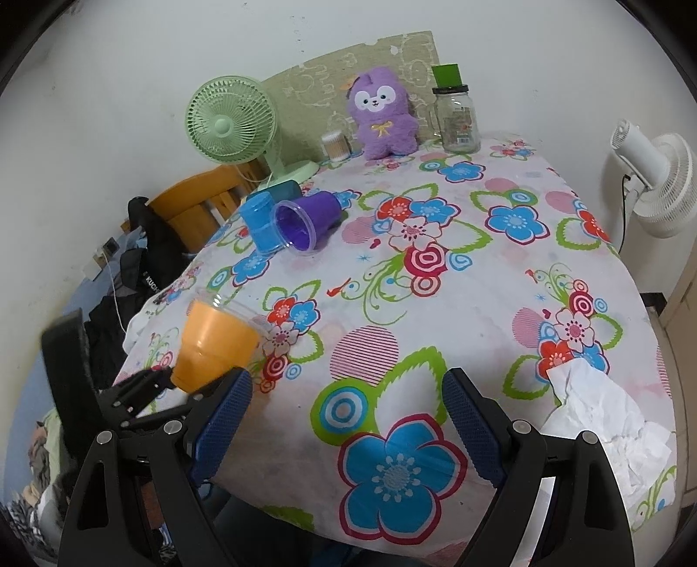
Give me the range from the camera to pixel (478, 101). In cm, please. 44.6 cm.
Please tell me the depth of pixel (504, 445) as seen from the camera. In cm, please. 6.3 cm.
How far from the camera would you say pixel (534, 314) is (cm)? 18.5 cm.
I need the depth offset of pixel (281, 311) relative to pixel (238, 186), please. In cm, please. -48.4 cm.
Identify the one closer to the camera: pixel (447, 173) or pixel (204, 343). Pixel (204, 343).
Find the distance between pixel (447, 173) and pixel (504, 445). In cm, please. 44.0 cm.
